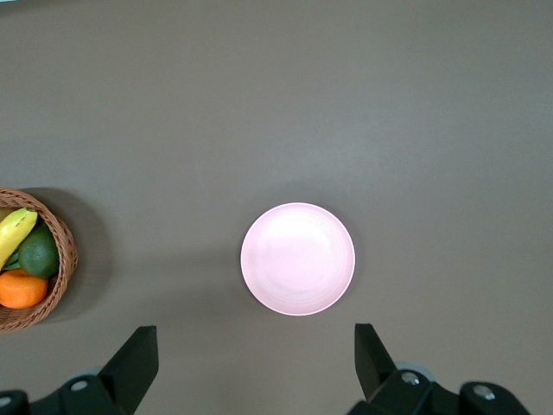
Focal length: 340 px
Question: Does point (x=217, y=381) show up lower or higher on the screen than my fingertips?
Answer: Lower

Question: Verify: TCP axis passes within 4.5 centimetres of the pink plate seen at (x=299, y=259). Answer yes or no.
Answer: No

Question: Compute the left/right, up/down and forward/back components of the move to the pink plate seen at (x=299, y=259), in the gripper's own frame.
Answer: 5.2 centimetres right, 8.1 centimetres down, 42.6 centimetres forward

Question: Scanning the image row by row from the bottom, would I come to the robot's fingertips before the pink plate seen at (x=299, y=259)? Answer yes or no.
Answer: Yes

